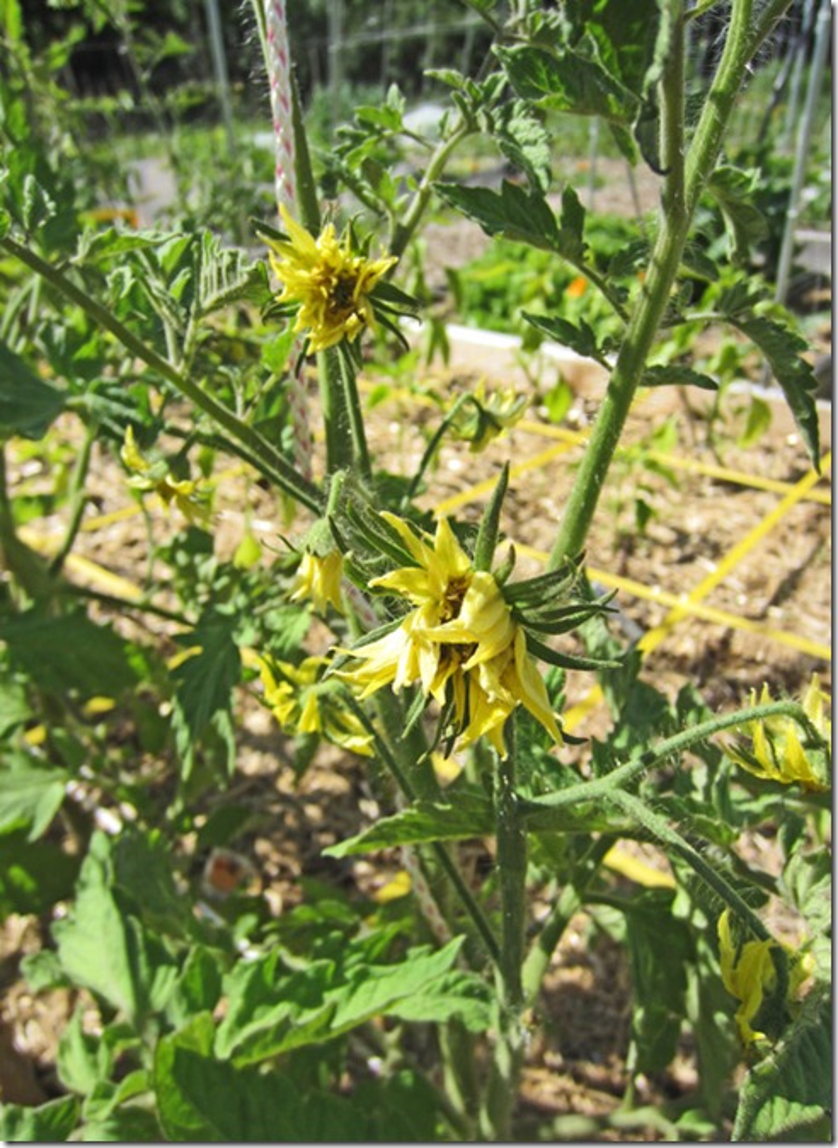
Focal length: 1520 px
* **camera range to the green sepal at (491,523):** 29 cm
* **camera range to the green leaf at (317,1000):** 42 cm
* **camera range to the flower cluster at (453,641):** 28 cm
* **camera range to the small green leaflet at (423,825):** 35 cm
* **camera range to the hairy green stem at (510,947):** 40 cm
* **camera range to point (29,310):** 53 cm
